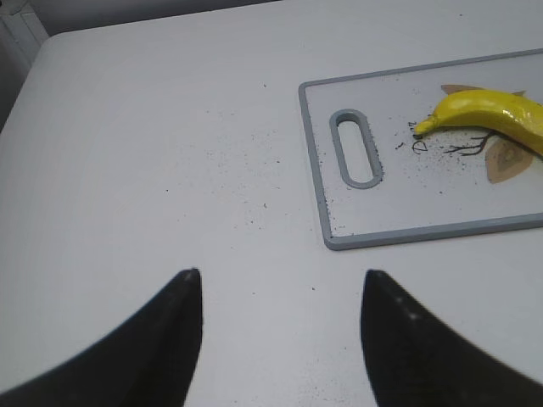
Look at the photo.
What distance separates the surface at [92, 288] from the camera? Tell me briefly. Maybe 37.6 cm.
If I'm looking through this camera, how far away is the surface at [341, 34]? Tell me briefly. Depth: 56.1 cm.
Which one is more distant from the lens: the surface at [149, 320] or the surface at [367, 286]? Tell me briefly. The surface at [367, 286], I'd say.
